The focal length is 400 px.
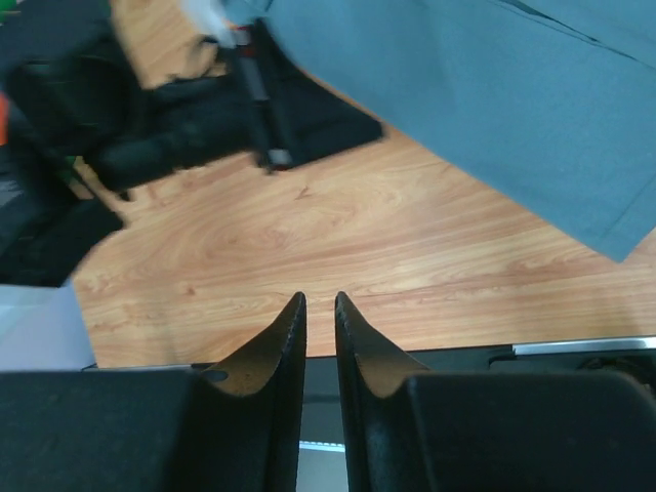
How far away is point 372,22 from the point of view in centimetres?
39.0

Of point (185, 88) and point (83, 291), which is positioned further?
point (83, 291)

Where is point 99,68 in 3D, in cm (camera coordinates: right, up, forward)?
(-11.1, 8.8, 19.6)

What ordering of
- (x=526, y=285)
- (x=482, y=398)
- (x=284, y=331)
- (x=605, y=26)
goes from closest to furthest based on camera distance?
(x=482, y=398) → (x=284, y=331) → (x=605, y=26) → (x=526, y=285)

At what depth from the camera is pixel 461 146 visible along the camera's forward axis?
14.69 inches

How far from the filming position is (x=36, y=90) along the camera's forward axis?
189 millimetres

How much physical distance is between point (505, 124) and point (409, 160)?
0.094 m

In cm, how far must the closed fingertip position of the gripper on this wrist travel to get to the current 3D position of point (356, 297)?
32.2

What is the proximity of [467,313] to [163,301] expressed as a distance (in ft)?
1.594

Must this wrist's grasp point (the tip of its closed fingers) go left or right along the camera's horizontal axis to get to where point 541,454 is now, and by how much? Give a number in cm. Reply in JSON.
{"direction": "right", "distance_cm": 1.8}

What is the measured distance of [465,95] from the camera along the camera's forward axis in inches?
14.27

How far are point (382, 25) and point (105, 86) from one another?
0.930 feet

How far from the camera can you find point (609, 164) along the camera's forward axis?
1.040 feet

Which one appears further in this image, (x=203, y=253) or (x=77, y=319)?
(x=77, y=319)

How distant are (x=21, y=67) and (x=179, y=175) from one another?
0.406m

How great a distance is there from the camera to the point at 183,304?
0.632 metres

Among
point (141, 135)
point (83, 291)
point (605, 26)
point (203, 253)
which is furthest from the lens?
point (83, 291)

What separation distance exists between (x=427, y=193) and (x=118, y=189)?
27.9cm

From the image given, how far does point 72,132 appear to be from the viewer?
0.705 feet

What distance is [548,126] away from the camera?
13.14 inches

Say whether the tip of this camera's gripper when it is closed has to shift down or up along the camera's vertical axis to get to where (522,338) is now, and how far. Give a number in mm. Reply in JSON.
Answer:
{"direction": "down", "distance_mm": 71}

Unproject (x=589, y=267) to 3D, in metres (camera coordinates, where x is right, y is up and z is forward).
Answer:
(0.231, -0.020, 0.341)

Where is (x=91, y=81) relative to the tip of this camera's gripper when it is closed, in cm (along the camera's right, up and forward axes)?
(-11.5, 10.2, 4.8)

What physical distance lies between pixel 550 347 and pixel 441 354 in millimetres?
105

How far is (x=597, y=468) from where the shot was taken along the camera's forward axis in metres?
0.029

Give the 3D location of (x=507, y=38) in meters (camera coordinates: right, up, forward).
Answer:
(0.158, 0.177, 0.336)

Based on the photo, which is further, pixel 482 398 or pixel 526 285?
pixel 526 285
